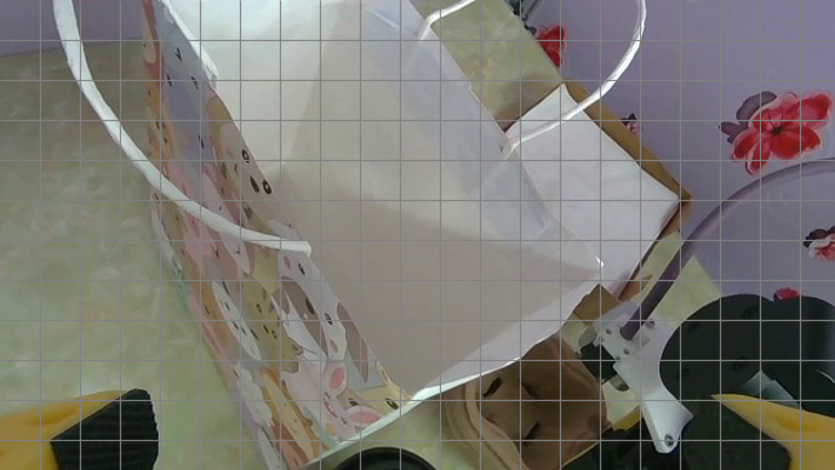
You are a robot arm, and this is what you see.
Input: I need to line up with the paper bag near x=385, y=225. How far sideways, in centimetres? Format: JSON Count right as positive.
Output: {"right_cm": -2.5}
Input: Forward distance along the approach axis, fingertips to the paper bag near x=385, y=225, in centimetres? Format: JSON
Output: {"value_cm": 25.5}
